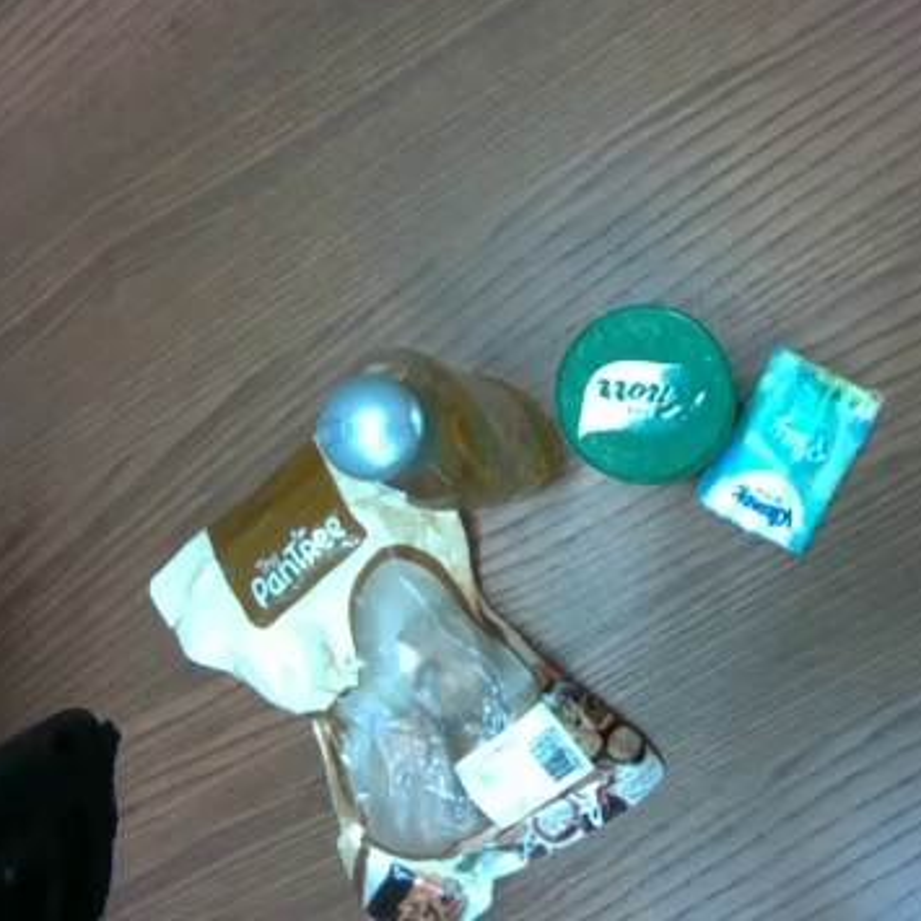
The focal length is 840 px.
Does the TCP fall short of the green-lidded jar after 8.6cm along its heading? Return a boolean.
true
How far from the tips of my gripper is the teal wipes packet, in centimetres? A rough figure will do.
28cm
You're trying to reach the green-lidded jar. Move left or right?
right
